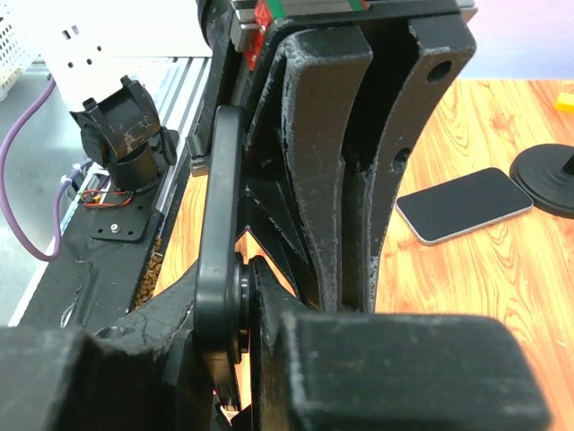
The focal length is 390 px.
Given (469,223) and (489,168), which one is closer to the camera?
(469,223)

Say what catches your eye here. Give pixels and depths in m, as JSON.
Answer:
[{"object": "grey-edged handset", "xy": [465, 205], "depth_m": 0.477}]

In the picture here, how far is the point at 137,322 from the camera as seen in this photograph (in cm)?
7.6

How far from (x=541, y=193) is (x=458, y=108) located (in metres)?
0.185

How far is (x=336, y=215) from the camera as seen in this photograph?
0.440ft

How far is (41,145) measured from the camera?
564 millimetres

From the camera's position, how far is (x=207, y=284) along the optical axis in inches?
3.08

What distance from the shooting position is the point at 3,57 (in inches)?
23.94

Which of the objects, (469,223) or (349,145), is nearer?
(349,145)

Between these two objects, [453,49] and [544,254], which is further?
[544,254]

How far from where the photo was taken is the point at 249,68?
0.113 metres

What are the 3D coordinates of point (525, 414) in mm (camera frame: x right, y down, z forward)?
(18, 15, 31)

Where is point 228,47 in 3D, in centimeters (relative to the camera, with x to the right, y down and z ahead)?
(-1.7, -4.9, 11.1)

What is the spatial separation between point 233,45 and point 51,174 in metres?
0.530

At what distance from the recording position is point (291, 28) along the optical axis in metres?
0.094

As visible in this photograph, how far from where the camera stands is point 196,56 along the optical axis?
70.6cm

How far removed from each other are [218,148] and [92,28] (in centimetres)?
35.4
